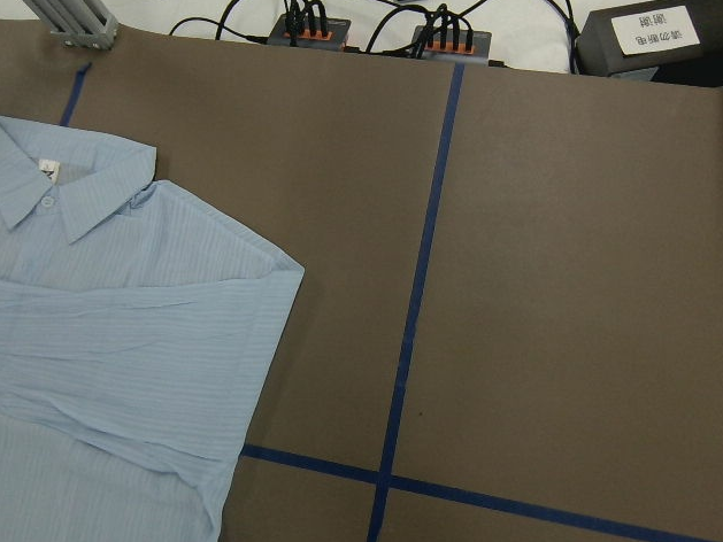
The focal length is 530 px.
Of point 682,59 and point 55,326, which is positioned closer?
point 55,326

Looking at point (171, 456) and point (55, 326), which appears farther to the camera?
point (55, 326)

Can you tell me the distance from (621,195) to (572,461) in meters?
0.236

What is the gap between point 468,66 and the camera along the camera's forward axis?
20.90 inches

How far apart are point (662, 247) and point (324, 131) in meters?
0.329

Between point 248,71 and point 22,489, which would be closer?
point 22,489

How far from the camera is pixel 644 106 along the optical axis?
49.9cm

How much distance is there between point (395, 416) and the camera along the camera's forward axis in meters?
0.449

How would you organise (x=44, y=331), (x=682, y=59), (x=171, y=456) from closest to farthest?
(x=171, y=456) → (x=44, y=331) → (x=682, y=59)

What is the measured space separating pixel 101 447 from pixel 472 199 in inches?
15.69

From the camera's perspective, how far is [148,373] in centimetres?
48.0

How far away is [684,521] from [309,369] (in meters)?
0.318

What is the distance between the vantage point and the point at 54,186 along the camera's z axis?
0.541 meters

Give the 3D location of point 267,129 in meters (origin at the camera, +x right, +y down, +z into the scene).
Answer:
(-0.095, -0.144, 0.537)

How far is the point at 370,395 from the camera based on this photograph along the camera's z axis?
45.6 centimetres

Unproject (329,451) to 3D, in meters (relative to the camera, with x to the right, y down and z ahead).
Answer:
(-0.027, 0.152, 0.447)

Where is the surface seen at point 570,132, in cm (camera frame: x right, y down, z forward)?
(19.8, -13.1, 50.0)

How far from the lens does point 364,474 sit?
439mm

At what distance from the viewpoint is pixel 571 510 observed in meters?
0.416

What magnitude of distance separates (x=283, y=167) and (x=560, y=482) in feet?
1.224

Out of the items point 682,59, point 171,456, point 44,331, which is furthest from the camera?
point 682,59

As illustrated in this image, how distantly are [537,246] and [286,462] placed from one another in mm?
288

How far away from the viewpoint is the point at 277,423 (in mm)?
458
